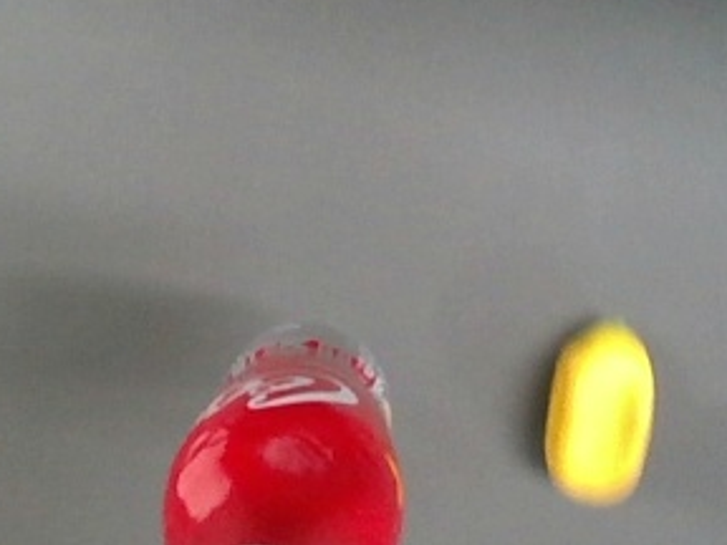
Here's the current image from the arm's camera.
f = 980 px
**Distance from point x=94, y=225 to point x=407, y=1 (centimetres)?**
19.4

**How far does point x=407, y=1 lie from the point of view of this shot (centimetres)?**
47.7

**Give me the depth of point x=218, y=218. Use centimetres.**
49.9

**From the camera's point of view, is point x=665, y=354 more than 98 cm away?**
no

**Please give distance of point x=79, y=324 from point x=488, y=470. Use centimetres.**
23.3

